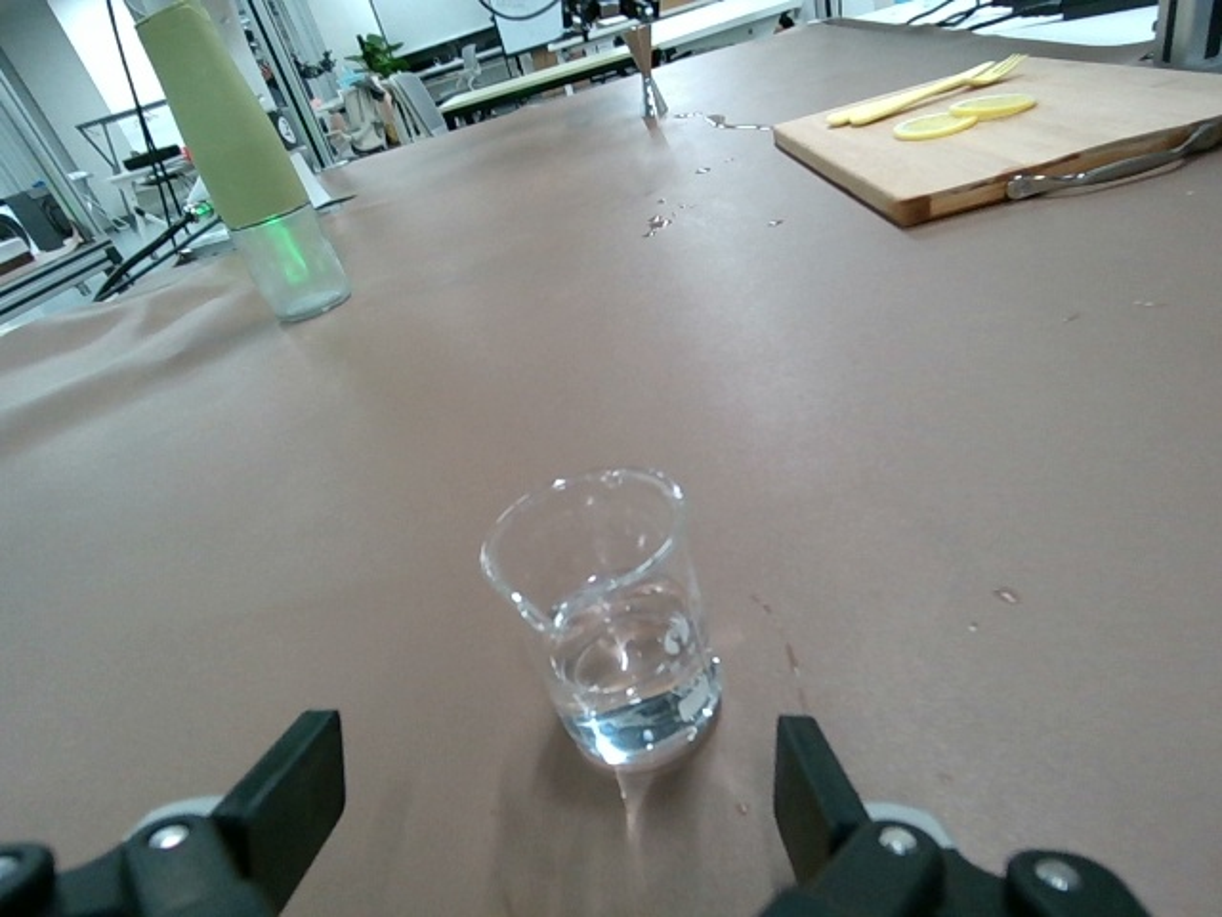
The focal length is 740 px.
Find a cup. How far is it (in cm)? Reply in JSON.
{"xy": [587, 554], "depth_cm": 25.4}
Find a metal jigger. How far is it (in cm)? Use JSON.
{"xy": [638, 39], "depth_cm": 98.1}
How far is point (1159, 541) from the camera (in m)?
0.196
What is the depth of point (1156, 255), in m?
0.330
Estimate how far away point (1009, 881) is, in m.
0.098
